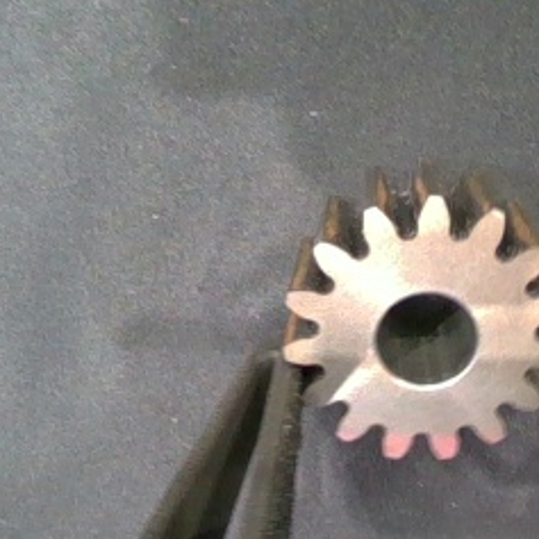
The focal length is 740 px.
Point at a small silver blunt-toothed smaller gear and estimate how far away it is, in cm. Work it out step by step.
Location: (428, 335)
Edges: (370, 428), (490, 198)
Apparent size = √((490 − 370)² + (428 − 198)²) = 259 px
Physical size ≈ 4.0 cm
Depth = focal length × physical size ÷ apparent size = 740 × 4.0 ÷ 259 = 11.4 cm
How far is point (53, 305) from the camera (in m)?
0.133
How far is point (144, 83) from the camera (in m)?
0.116
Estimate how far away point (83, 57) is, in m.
0.114
